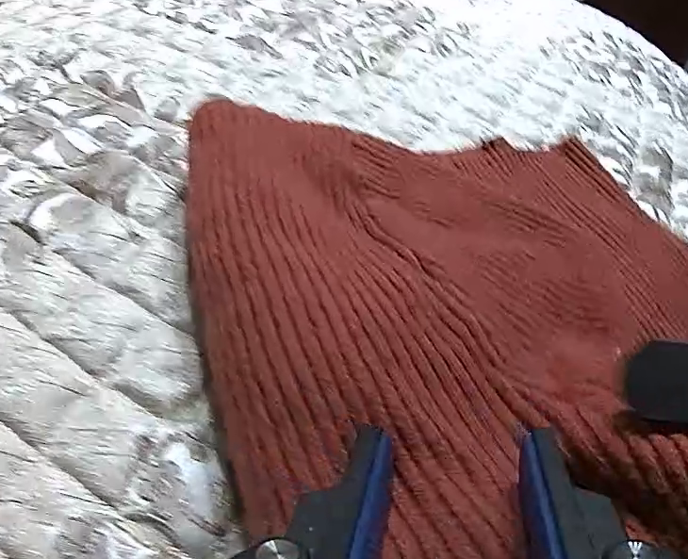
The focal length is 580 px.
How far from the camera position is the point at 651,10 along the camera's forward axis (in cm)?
230.3

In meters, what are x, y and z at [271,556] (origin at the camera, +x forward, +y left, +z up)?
(0.081, 0.012, -0.042)

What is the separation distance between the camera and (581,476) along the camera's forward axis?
11.8 centimetres

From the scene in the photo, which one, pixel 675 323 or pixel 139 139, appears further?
pixel 139 139

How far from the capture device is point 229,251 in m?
0.170

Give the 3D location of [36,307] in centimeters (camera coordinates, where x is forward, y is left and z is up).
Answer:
(17.8, 10.6, -0.9)

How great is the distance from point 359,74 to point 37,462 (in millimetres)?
270

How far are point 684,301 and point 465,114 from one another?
0.561 feet

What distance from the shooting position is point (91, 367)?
0.552 feet

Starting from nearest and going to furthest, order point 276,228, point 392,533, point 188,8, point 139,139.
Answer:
point 392,533 → point 276,228 → point 139,139 → point 188,8

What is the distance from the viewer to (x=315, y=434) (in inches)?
5.15

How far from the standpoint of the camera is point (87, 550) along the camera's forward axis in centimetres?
13.0

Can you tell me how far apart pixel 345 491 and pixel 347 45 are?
1.046ft

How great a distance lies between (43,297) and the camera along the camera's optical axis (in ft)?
0.595

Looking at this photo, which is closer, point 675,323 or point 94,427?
point 94,427

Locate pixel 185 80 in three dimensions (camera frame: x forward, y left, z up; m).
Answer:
(0.291, 0.088, 0.105)

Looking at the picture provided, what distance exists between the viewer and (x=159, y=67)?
29.5cm

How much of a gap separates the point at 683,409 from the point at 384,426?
6.6 centimetres

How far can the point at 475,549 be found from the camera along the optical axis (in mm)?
104

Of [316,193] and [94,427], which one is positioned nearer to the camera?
[94,427]

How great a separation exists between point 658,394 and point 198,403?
12.6cm

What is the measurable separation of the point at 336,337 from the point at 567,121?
27.9 cm

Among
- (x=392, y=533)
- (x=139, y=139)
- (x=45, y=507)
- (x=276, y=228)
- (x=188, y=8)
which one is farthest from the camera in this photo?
(x=188, y=8)
